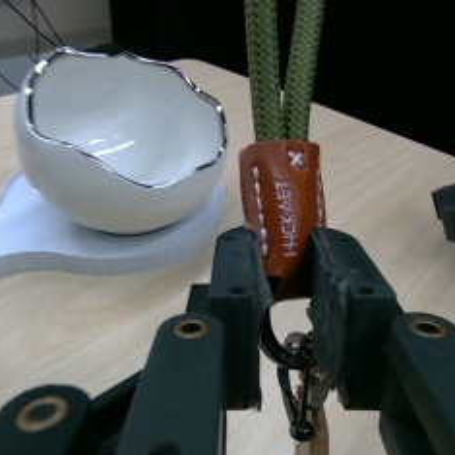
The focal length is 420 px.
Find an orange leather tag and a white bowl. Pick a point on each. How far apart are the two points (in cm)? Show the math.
Orange leather tag: at (279, 169), depth ≈ 9.1 cm
White bowl: at (121, 128), depth ≈ 32.4 cm
Gap across the image ≈ 12.5 cm
Depth gap = 32.4 − 9.1 = 23.3 cm
Total distance = √(gap across the image² + depth gap²) = √(12.5² + 23.3²) = 26.4 cm
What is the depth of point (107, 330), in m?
0.242
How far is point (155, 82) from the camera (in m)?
0.312
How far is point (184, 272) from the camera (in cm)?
28.8
